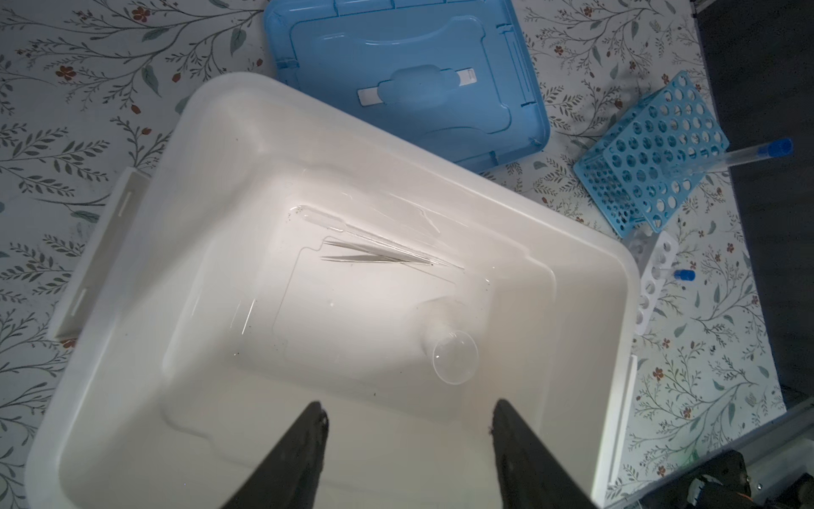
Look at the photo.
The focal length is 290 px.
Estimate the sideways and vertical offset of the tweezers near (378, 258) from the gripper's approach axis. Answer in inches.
1.3 left, 2.8 down
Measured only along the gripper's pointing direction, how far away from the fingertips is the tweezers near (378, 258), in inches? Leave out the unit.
9.8
